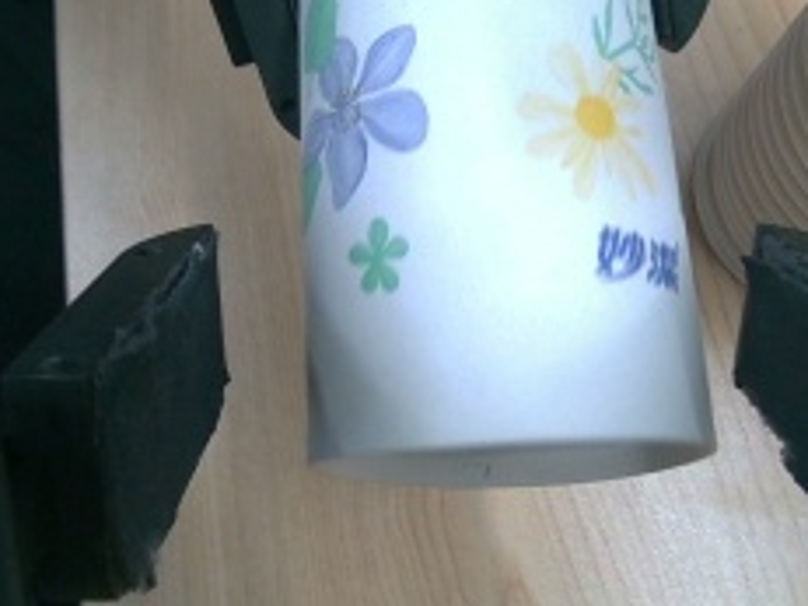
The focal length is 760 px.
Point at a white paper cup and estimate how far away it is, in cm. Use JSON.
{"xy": [505, 359], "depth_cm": 8.4}
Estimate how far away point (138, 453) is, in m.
0.07
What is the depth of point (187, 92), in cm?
22.4
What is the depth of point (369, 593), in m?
0.18
